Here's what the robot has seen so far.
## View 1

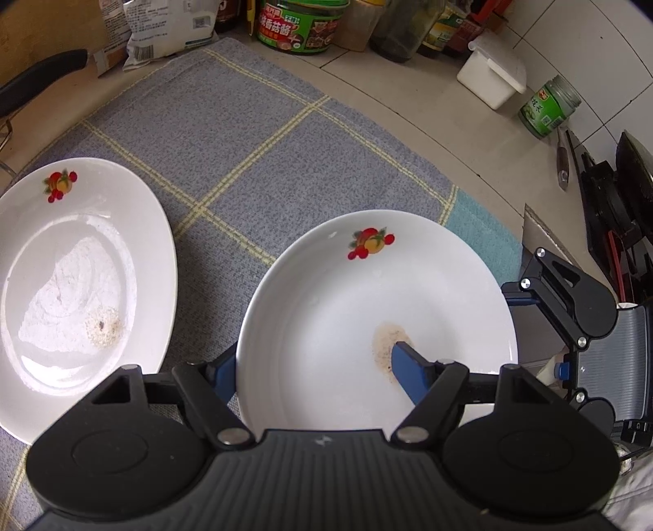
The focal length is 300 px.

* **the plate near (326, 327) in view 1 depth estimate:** 16.2 centimeters
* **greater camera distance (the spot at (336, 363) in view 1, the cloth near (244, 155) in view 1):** the cloth near (244, 155) in view 1
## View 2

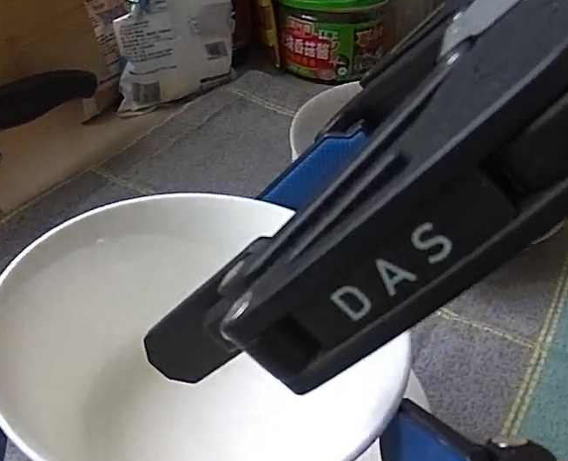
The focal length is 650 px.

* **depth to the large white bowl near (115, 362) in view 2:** 18.1 centimeters
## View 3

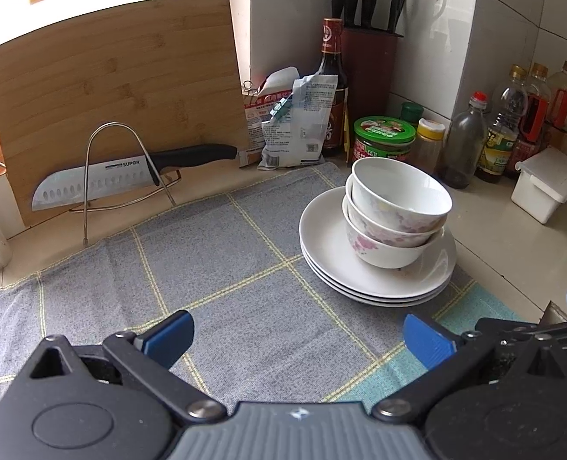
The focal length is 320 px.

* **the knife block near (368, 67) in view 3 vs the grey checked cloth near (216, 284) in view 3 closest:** the grey checked cloth
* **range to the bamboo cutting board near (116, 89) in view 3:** 35.3 centimeters
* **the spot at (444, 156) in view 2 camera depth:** 7.9 centimeters
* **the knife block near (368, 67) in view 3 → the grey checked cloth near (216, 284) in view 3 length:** 43.8 centimeters
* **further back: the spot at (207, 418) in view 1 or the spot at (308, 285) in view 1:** the spot at (308, 285) in view 1
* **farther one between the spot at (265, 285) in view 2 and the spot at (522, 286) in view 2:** the spot at (522, 286) in view 2
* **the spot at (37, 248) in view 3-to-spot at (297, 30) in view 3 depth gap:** 12.2 centimeters
